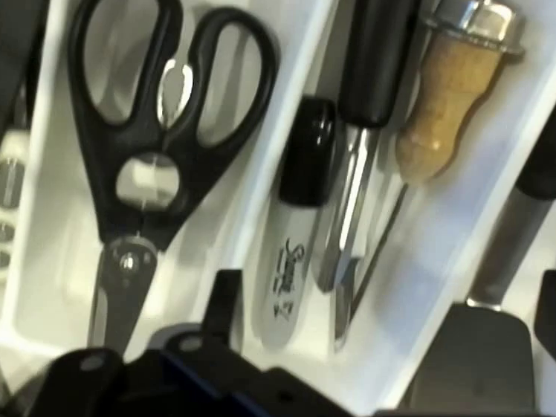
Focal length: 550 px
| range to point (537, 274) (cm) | 28.0 |
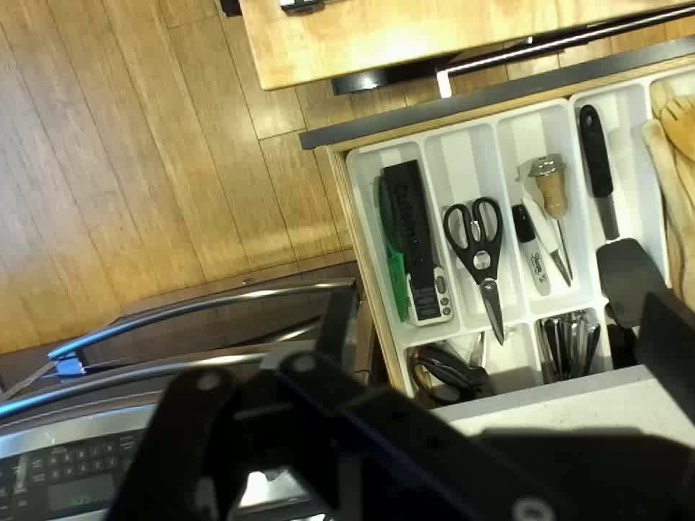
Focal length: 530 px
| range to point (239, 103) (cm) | 146.0 |
